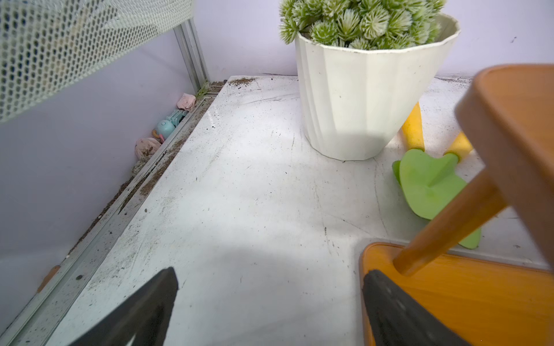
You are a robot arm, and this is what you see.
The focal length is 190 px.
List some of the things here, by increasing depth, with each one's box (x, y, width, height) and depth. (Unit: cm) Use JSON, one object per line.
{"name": "green artificial plant", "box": [280, 0, 166, 50], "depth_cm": 14.2}
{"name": "white plant pot", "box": [295, 14, 165, 147], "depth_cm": 16.8}
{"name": "green toy shovel", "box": [392, 103, 89, 146], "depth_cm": 19.6}

